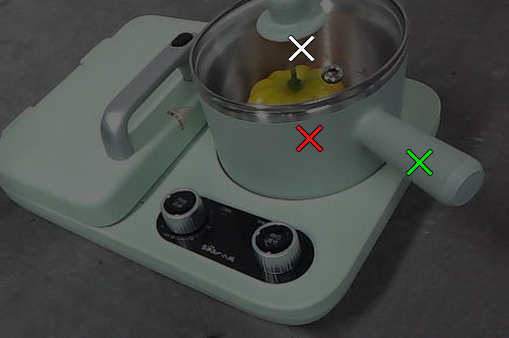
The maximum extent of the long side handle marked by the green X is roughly 8.6 centimeters.
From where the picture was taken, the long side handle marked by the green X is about 32.6 centimeters away.
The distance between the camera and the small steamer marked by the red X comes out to 35.9 centimeters.
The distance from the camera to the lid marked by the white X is 38.1 centimeters.
